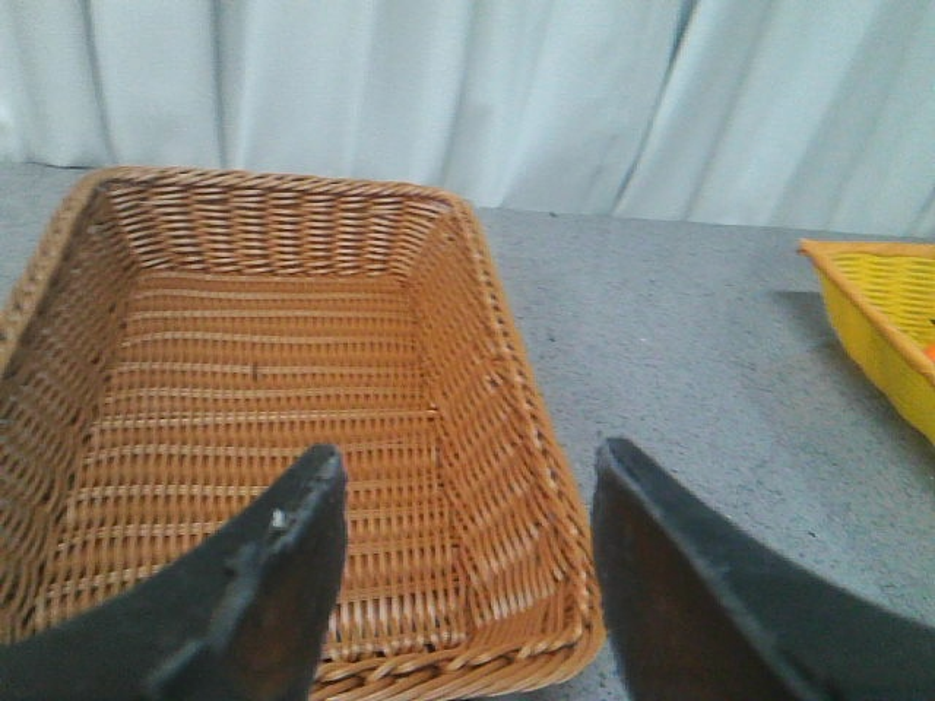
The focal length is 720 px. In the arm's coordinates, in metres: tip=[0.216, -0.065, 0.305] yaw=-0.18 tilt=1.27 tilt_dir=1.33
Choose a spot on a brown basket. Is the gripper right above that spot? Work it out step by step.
Brown basket: at (206, 322)
Spot straight below the gripper: below the image
Error right in the image ≈ -0.112 m
Error up in the image ≈ 0.256 m
Image right, in the arm's axes = (cos(yaw), sin(yaw)) = (cos(-0.18), sin(-0.18)) = (0.984, -0.179)
Image up, in the arm's axes = (-sin(yaw), cos(yaw)) = (0.179, 0.984)
Move = error right · image right + error up · image up = -0.112 · (0.984, -0.179) + 0.256 · (0.179, 0.984) = (-0.064, 0.272) m
Goal = tip + move = (0.216, -0.065) + (-0.064, 0.272) = (0.152, 0.207) m
Length of the move = √((-0.064)² + 0.272²) = 0.279 m
Lined up (within 0.02 m)? 0.279 ≥ 0.02, so no
